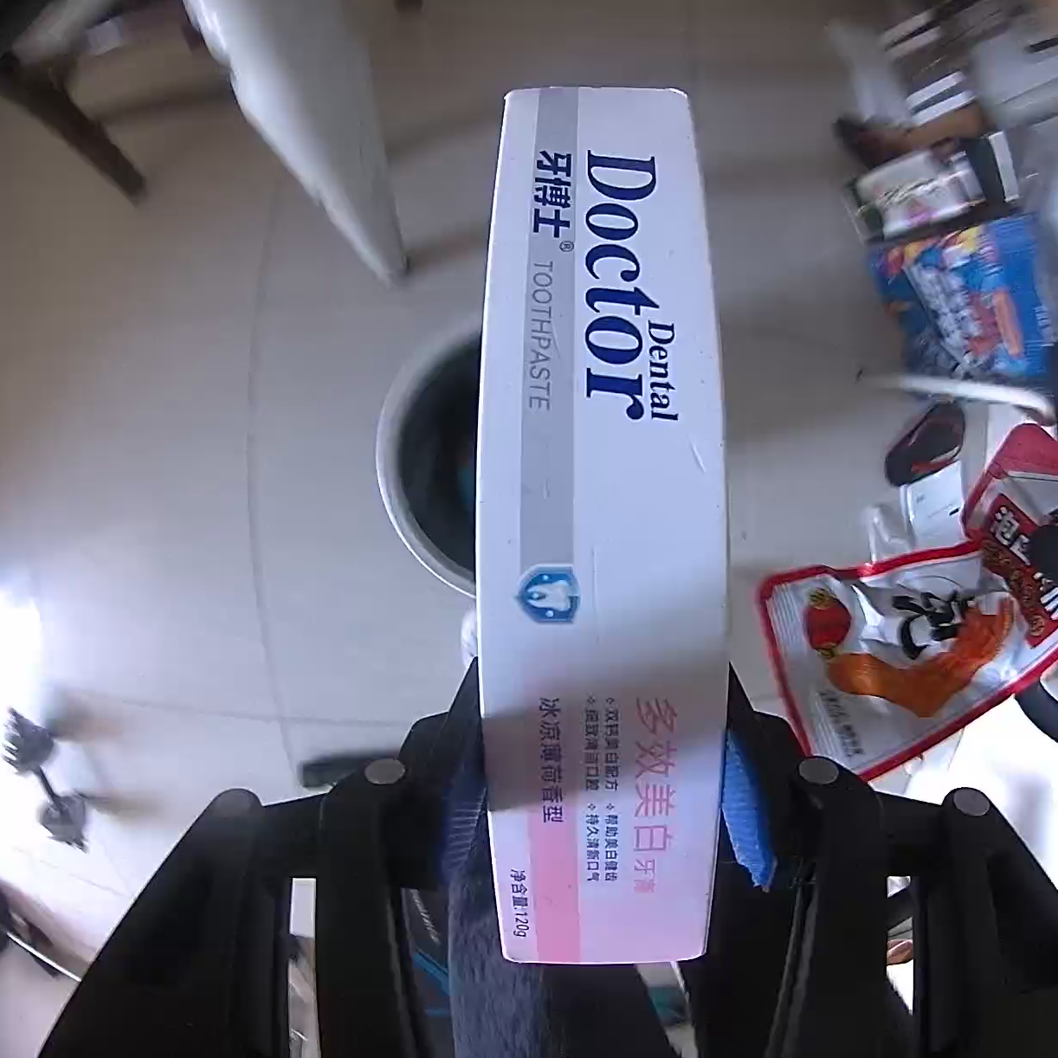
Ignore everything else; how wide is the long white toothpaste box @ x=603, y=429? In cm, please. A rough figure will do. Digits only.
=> 4
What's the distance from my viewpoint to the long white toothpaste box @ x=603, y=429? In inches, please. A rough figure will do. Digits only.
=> 4
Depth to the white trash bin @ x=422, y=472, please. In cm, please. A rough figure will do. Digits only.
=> 46
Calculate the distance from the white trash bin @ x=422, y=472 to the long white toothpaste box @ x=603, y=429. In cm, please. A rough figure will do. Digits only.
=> 41
